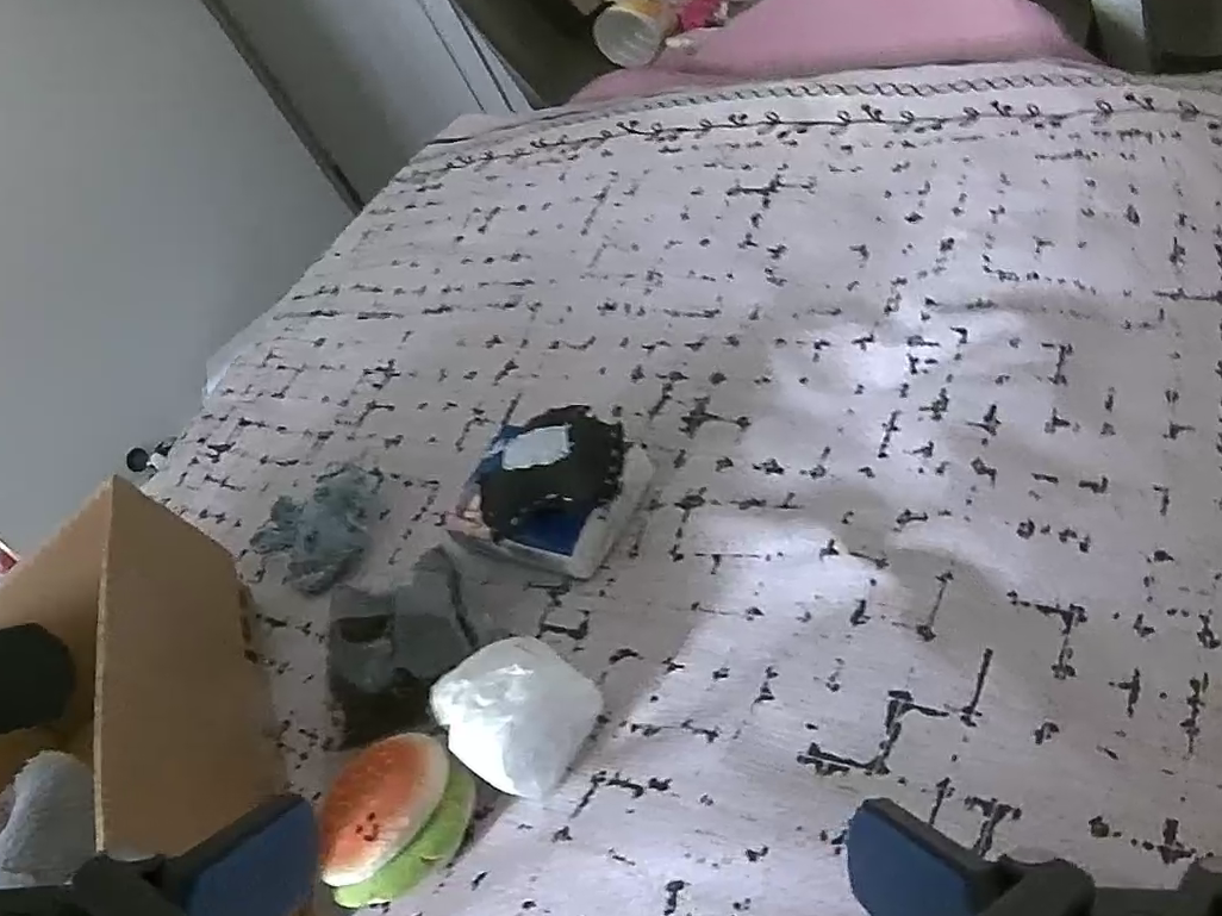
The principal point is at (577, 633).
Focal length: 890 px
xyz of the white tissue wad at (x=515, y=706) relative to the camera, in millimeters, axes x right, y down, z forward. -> (-21, 34, 260)
